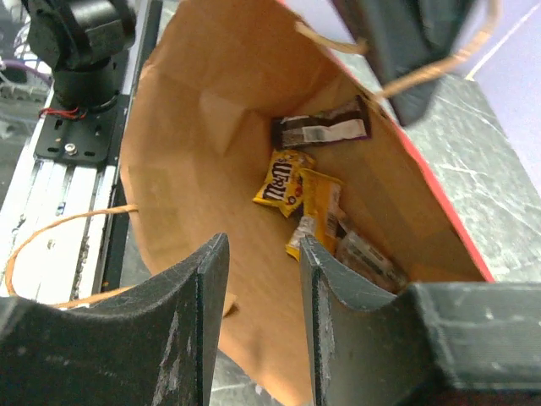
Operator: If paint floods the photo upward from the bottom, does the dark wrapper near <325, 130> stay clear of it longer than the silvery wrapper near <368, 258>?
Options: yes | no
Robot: yes
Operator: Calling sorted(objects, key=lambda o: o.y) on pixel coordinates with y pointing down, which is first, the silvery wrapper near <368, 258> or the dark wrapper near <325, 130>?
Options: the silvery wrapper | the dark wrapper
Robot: the dark wrapper
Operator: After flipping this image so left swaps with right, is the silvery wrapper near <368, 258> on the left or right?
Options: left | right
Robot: left
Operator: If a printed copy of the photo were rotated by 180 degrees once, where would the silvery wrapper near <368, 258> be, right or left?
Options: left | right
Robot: left
